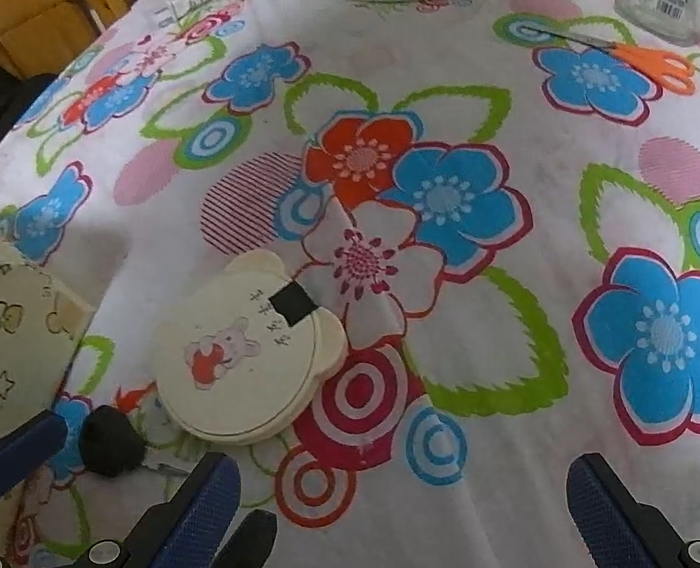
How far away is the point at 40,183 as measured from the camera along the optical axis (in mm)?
292

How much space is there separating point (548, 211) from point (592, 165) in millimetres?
42

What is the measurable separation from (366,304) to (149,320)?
0.341 ft

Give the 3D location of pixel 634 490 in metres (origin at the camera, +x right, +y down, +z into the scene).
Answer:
(0.099, 0.071, 0.123)

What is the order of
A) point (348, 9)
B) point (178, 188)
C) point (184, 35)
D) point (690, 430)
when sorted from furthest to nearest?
point (184, 35) > point (348, 9) > point (178, 188) > point (690, 430)

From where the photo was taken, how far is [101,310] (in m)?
0.210

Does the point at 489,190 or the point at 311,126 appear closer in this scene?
the point at 489,190

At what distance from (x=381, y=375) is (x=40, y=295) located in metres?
0.158

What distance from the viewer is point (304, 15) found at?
32.4cm

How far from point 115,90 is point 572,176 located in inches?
14.30

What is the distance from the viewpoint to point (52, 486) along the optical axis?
0.168 m

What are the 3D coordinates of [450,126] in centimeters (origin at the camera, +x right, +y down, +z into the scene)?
(5.0, -8.4, 22.4)

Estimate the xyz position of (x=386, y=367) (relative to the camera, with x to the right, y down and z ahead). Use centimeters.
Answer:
(1.3, 3.1, 16.6)

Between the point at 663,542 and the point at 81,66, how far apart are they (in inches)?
22.67

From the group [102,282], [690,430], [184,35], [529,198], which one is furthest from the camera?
[184,35]

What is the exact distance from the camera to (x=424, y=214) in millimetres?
197

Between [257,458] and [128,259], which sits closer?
[257,458]

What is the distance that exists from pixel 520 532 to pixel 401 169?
0.546 ft

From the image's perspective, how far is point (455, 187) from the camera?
0.663ft

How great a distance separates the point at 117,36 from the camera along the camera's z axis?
414 millimetres

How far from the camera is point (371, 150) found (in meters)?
0.224

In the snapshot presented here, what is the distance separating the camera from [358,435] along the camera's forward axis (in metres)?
0.155

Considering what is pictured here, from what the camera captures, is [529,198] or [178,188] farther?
[178,188]
